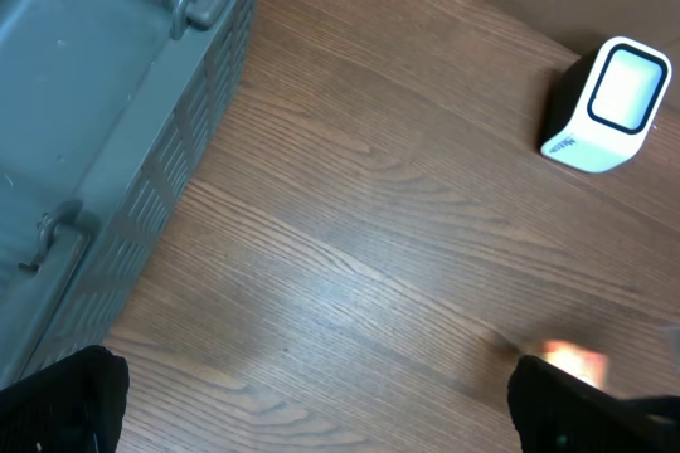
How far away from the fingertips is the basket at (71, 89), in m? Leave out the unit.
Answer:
0.428
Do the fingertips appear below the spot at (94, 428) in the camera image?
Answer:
no
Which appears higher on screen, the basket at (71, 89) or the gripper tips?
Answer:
the basket at (71, 89)
